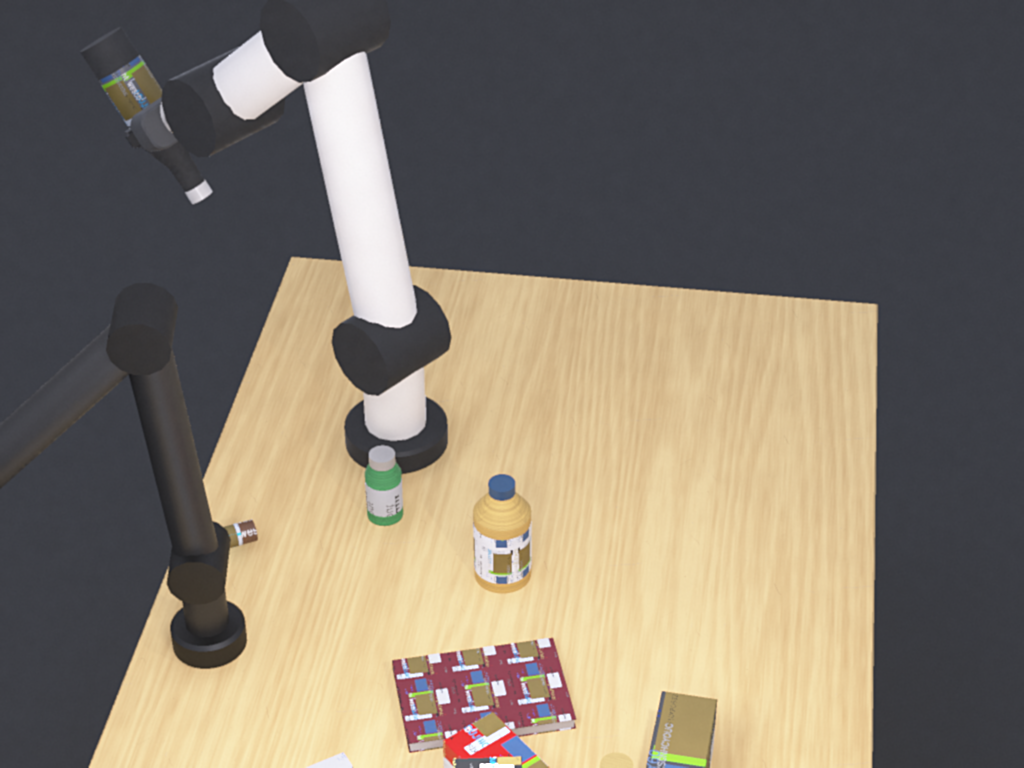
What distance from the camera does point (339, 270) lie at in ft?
9.212

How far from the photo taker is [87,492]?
3371mm

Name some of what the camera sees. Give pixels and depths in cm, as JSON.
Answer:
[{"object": "bottle", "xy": [502, 537], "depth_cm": 226.4}]

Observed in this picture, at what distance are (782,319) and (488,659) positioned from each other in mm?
735

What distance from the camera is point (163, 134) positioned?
245.7 centimetres

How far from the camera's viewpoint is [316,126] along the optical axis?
89.12 inches

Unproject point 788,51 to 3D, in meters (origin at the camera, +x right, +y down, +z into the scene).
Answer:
(0.602, -0.724, 4.492)

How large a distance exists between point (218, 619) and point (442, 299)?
693mm

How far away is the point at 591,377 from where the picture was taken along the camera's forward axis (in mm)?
2622

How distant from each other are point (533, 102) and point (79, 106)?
0.952 meters

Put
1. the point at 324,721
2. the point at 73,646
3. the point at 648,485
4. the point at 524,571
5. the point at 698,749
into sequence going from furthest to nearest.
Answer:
the point at 73,646, the point at 648,485, the point at 524,571, the point at 324,721, the point at 698,749

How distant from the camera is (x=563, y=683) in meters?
2.190

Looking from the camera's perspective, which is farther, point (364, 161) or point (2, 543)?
point (2, 543)

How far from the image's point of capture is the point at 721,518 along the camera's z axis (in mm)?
2413

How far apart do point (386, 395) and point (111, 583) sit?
3.133 feet

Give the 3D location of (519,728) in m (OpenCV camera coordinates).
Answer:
(0.008, 0.358, 2.145)

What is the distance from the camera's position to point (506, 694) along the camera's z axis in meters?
2.178

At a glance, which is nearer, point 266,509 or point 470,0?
point 266,509
